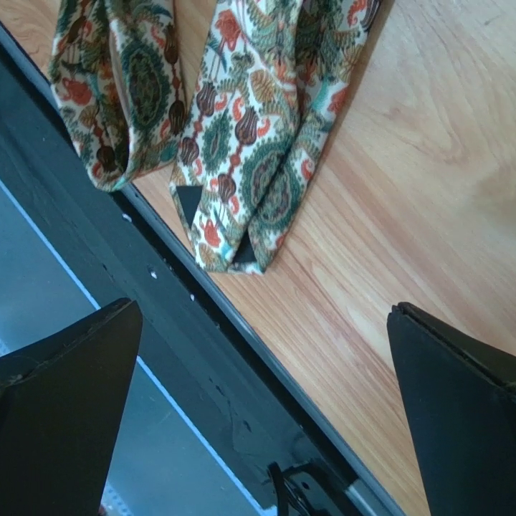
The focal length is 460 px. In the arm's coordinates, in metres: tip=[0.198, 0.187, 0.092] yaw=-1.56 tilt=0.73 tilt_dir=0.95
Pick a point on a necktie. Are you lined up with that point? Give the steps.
Necktie: pixel (284, 44)
Where the gripper would land if it went straight down: (366, 228)
Error right in the image ≈ -0.033 m
Error up in the image ≈ 0.074 m
Image right, in the arm's axes = (cos(yaw), sin(yaw)) = (cos(-1.56), sin(-1.56)) = (0.011, -1.000)
Image up, in the arm's axes = (-sin(yaw), cos(yaw)) = (1.000, 0.011)
Move = error right × image right + error up × image up = -0.033 × (0.011, -1.000) + 0.074 × (1.000, 0.011) = (0.074, 0.034) m
Goal = tip + move = (0.198, 0.187) + (0.074, 0.034) = (0.272, 0.221) m
Distance to move = √(0.074² + 0.034²) = 0.081 m
Lined up (within 0.02 m)? 0.081 ≥ 0.02, so no
